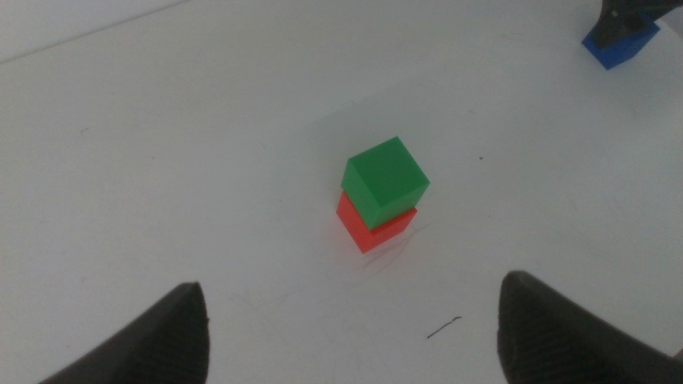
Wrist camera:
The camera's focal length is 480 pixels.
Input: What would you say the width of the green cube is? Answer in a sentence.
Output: The span of the green cube from edge to edge is 64 mm.
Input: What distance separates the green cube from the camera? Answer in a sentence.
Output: Seen from the camera, the green cube lies at a depth of 379 mm.
